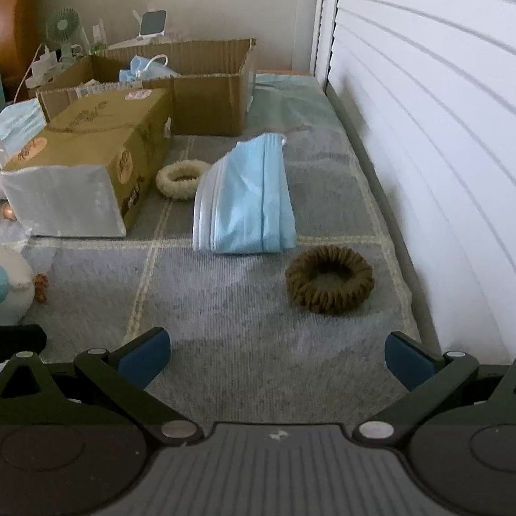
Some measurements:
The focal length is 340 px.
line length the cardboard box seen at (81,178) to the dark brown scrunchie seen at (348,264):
16.5 centimetres
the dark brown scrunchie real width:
4.7 centimetres
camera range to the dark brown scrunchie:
18.3 centimetres
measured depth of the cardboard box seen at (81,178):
17.3 centimetres
